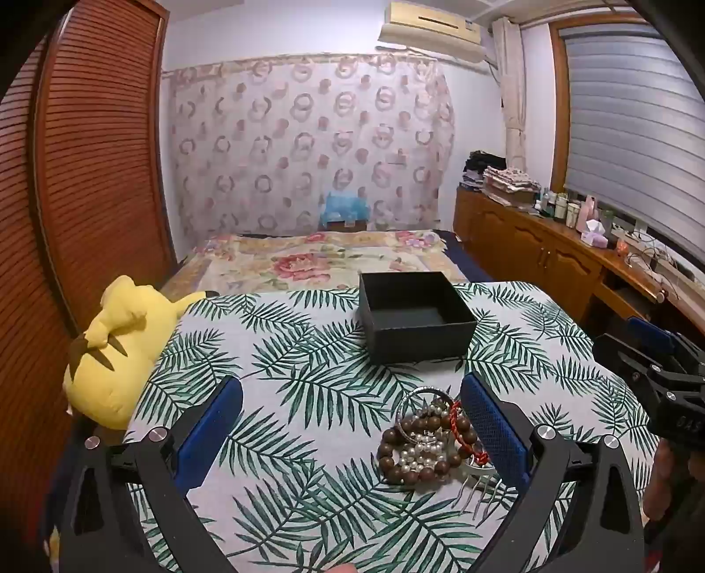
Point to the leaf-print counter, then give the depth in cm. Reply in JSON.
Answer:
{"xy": [309, 353], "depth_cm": 33.3}

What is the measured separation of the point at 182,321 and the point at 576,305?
157.1 cm

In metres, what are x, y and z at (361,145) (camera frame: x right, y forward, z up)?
(0.069, 1.881, 1.214)

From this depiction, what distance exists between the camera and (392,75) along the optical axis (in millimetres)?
1563

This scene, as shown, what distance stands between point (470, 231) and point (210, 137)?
2233 mm

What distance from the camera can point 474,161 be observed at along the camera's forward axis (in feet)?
6.185

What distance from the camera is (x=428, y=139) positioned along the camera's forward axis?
6.112 ft

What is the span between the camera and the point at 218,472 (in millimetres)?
191

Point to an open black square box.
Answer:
(414, 324)

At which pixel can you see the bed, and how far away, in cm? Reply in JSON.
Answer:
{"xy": [317, 260], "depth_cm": 125.6}

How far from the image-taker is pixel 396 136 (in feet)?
6.069

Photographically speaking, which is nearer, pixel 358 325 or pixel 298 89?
pixel 358 325

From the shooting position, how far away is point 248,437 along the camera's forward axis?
0.228 metres

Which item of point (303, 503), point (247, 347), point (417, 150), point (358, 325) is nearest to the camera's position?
point (303, 503)

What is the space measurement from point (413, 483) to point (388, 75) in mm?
2363

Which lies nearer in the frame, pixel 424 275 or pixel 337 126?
pixel 424 275

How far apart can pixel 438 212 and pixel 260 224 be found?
1530 millimetres

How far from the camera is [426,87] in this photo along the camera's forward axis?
5.327 feet

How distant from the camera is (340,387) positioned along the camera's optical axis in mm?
290

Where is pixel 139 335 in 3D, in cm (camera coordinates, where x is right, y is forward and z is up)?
(-50.1, 48.8, -8.4)
